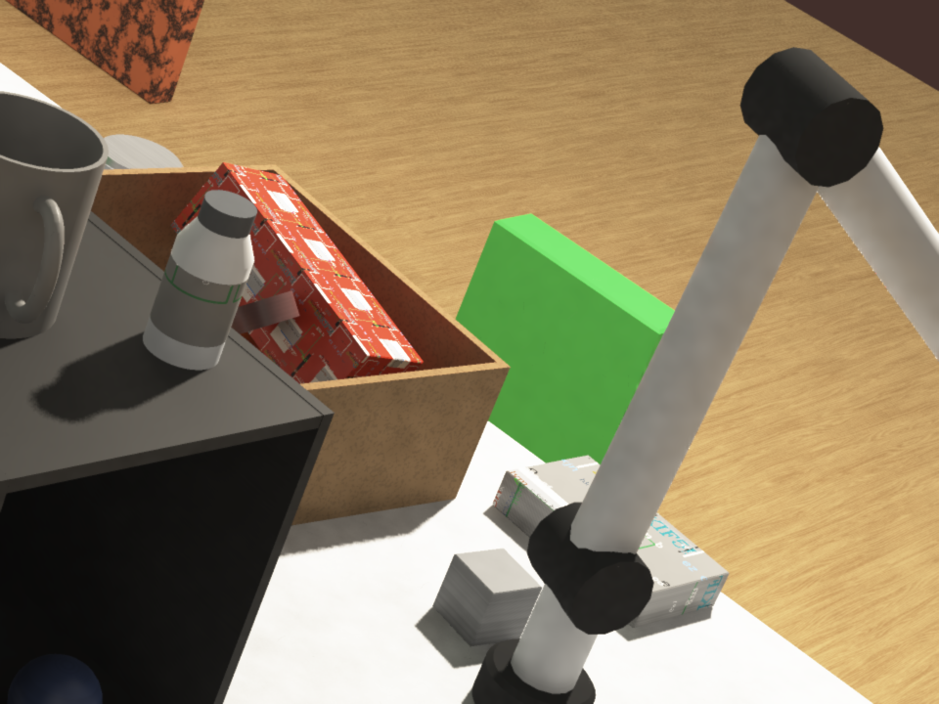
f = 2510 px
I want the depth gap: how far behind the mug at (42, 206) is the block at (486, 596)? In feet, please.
Estimated 1.4 ft.
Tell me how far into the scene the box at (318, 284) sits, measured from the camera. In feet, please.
Its depth is about 6.0 ft.
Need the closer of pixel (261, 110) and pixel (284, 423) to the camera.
Pixel (284, 423) is closest.
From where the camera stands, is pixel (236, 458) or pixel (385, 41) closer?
Pixel (236, 458) is nearer the lens.
